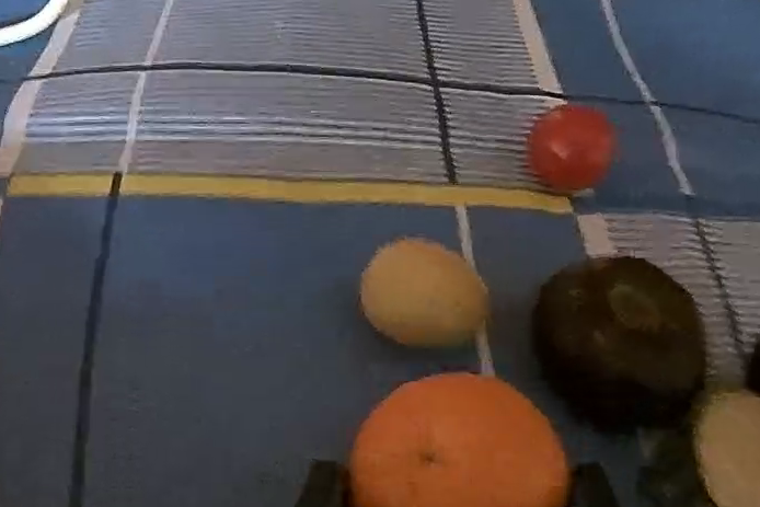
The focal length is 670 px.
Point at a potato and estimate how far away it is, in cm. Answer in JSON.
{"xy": [422, 292], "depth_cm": 14.9}
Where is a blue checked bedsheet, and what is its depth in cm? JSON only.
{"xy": [197, 372], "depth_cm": 14.6}
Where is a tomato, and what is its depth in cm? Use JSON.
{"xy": [572, 147], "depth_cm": 18.8}
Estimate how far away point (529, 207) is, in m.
0.19
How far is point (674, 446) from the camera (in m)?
0.14
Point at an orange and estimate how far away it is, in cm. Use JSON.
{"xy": [457, 484], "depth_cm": 10.0}
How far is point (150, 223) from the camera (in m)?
0.16
